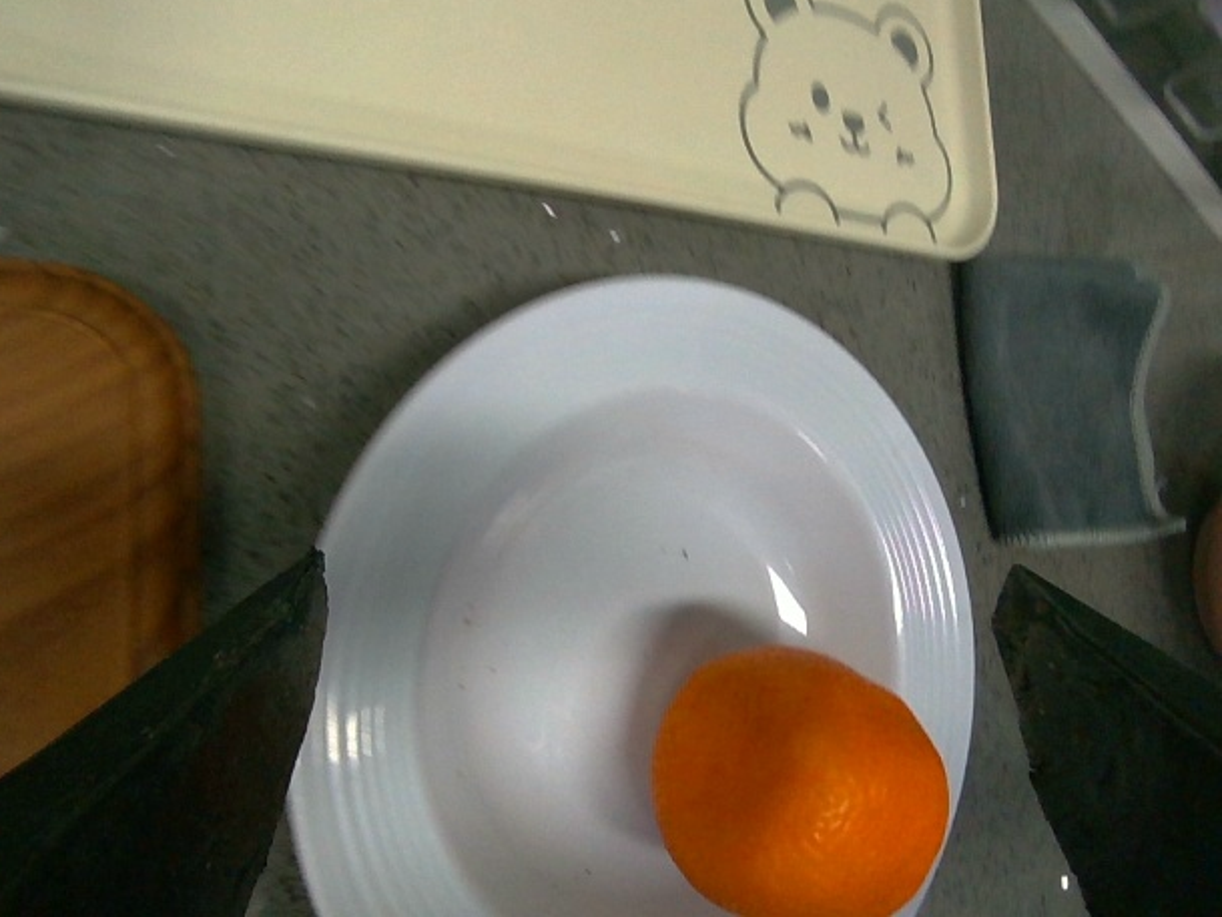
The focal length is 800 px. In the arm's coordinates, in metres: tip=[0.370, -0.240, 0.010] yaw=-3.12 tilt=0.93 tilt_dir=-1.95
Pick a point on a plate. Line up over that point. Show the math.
Plate: at (649, 480)
Going straight down, the gripper lands at: (411, 637)
Error right in the image ≈ 0.073 m
Error up in the image ≈ 0.050 m
Image right, in the arm's axes = (cos(yaw), sin(yaw)) = (cos(-3.12), sin(-3.12)) = (-1.000, -0.022)
Image up, in the arm's axes = (-sin(yaw), cos(yaw)) = (0.022, -1.000)
Move = error right × image right + error up × image up = 0.073 × (-1.000, -0.022) + 0.050 × (0.022, -1.000) = (-0.072, -0.052) m
Goal = tip + move = (0.370, -0.240) + (-0.072, -0.052) = (0.298, -0.292) m
Length of the move = √((-0.072)² + (-0.052)²) = 0.089 m
Lined up before moving (within 0.02 m)? 0.089 ≥ 0.02, so no
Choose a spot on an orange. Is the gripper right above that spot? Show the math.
Orange: at (801, 791)
Going straight down, the gripper lands at: (411, 637)
Error right in the image ≈ 0.081 m
Error up in the image ≈ -0.033 m
Image right, in the arm's axes = (cos(yaw), sin(yaw)) = (cos(-3.12), sin(-3.12)) = (-1.000, -0.022)
Image up, in the arm's axes = (-sin(yaw), cos(yaw)) = (0.022, -1.000)
Move = error right × image right + error up × image up = 0.081 × (-1.000, -0.022) + (-0.033) × (0.022, -1.000) = (-0.082, 0.031) m
Goal = tip + move = (0.370, -0.240) + (-0.082, 0.031) = (0.288, -0.209) m
Length of the move = √((-0.082)² + 0.031²) = 0.088 m
Lined up (within 0.02 m)? 0.088 ≥ 0.02, so no
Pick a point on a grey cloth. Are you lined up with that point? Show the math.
Grey cloth: at (1058, 334)
Going straight down, the gripper lands at: (411, 637)
Error right in the image ≈ 0.280 m
Error up in the image ≈ 0.142 m
Image right, in the arm's axes = (cos(yaw), sin(yaw)) = (cos(-3.12), sin(-3.12)) = (-1.000, -0.022)
Image up, in the arm's axes = (-sin(yaw), cos(yaw)) = (0.022, -1.000)
Move = error right × image right + error up × image up = 0.280 × (-1.000, -0.022) + 0.142 × (0.022, -1.000) = (-0.277, -0.148) m
Goal = tip + move = (0.370, -0.240) + (-0.277, -0.148) = (0.093, -0.388) m
Length of the move = √((-0.277)² + (-0.148)²) = 0.314 m
Lined up (within 0.02 m)? 0.314 ≥ 0.02, so no
